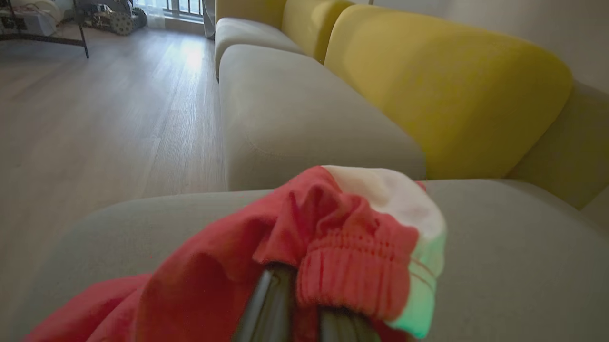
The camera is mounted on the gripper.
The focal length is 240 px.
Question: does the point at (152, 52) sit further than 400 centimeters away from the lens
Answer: no

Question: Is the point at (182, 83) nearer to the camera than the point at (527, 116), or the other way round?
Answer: the point at (527, 116)

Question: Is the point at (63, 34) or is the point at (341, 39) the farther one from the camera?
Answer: the point at (63, 34)

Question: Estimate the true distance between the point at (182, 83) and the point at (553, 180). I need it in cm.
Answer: 190.5 centimeters

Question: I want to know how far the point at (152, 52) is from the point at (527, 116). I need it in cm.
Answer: 250.6 centimeters

